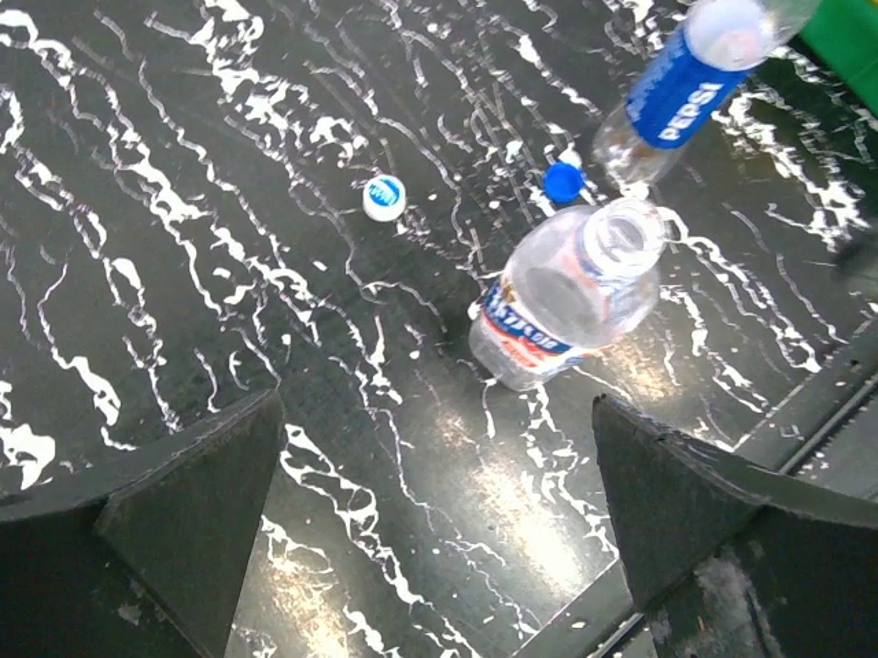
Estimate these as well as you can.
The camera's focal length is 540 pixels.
Check the distance from my fingertips to the blue cap near <563, 181>. Roughly is fine. Answer: 330 millimeters
Give me the side offset to the white cap near <386, 191>, measured from the fingertips. Roughly is fine. Answer: 40 millimeters left
How far away from the viewer does the white cap near <386, 191> sit? Roughly is fine. Answer: 396 millimeters
Tell me how much farther the gripper must advance to line up with the bottle near <578, 284>. Roughly is fine. Answer: 84 millimeters
How far must I translate sideways so my jaws align with the bottle near <578, 284>? Roughly is fine. Answer: 60 millimeters right
